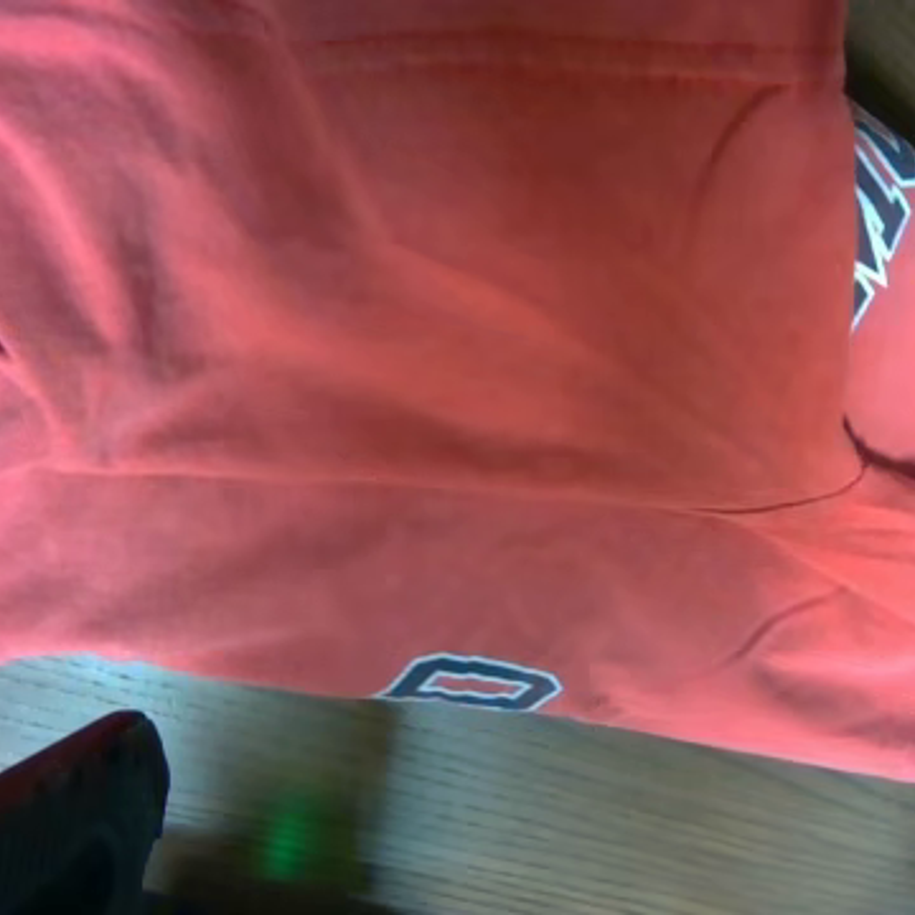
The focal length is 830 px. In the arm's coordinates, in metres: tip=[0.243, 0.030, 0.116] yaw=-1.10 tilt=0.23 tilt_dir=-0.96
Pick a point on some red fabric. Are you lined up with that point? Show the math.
Red fabric: pixel (331, 385)
Where the gripper would land: (442, 411)
Error right in the picture ~ -0.024 m
Error up in the picture ~ 0.008 m
Picture right, in the arm's axes = (cos(yaw), sin(yaw)) = (cos(-1.10), sin(-1.10)) = (0.454, -0.891)
Picture up, in the arm's axes = (-sin(yaw), cos(yaw)) = (0.891, 0.454)
Move = error right * picture right + error up * picture up = -0.024 * (0.454, -0.891) + 0.008 * (0.891, 0.454) = (-0.004, 0.025) m
Target = tip + move = (0.243, 0.030) + (-0.004, 0.025) = (0.239, 0.055) m
Distance to move = sqrt((-0.004)**2 + 0.025**2) = 0.025 m
Lined up (within 0.02 m)? 0.025 >= 0.02, so no
